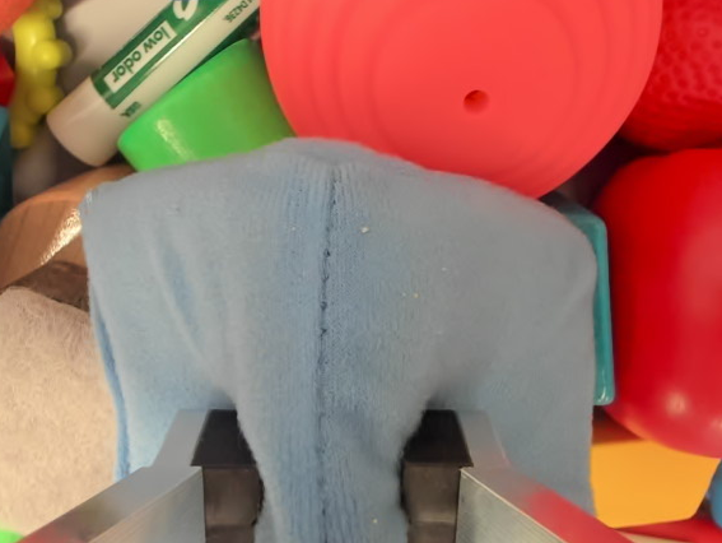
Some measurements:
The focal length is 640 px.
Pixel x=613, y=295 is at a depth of 15 centimeters.
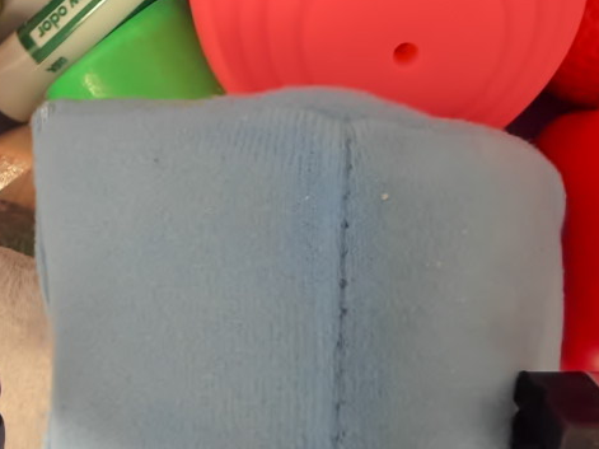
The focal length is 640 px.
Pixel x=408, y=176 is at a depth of 8 centimeters.
